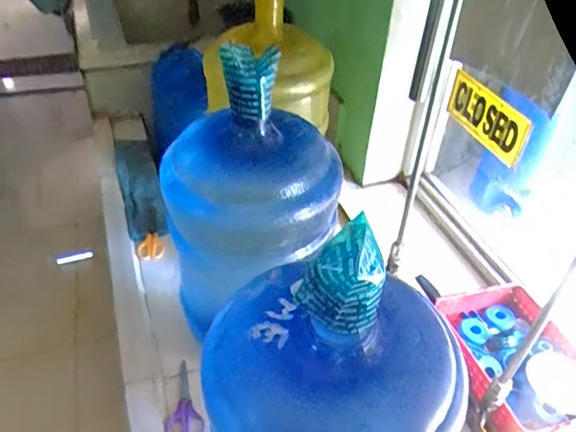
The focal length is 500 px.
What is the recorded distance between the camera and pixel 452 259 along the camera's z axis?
46.03 inches

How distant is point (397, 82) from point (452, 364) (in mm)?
866

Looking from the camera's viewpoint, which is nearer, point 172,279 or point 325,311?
point 325,311

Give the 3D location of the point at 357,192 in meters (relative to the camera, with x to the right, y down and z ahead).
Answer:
(0.185, -0.062, 1.333)

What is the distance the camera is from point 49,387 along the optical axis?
1.762 metres

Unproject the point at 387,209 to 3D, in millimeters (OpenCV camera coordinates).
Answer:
(262, -16, 1322)

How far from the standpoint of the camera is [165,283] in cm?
105.6

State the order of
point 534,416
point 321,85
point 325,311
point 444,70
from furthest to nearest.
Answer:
point 444,70 → point 321,85 → point 534,416 → point 325,311

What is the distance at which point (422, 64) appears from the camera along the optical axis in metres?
0.362

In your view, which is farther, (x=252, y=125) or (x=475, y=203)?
(x=475, y=203)

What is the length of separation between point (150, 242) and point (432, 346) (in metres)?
0.807

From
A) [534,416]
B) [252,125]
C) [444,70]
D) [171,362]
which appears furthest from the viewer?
[444,70]

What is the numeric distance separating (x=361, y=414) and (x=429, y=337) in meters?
0.098

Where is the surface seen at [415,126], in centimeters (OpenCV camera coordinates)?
(31.7, -22.2, 124.8)

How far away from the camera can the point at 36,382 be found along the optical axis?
1.733 meters

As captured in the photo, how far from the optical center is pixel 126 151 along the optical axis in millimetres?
1516

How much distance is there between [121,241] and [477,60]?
0.889m

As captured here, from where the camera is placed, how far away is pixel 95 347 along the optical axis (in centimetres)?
183.4

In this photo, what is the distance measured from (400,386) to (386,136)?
93.2cm

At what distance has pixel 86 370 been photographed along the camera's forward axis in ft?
5.941

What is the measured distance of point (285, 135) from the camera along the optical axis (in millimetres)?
706

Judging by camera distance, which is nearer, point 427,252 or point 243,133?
point 243,133

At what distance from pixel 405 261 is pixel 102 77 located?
42.76 inches
